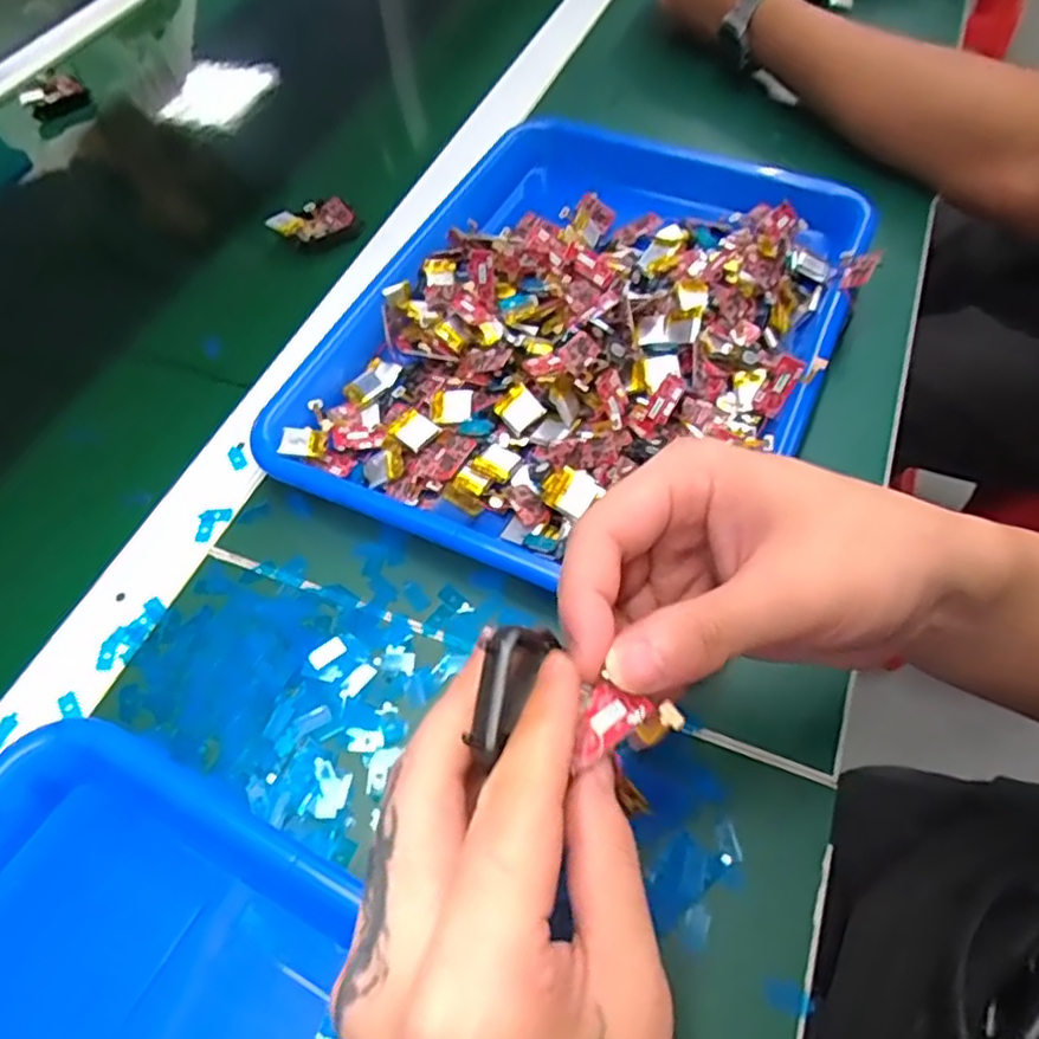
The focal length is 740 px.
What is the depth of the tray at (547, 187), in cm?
41.8
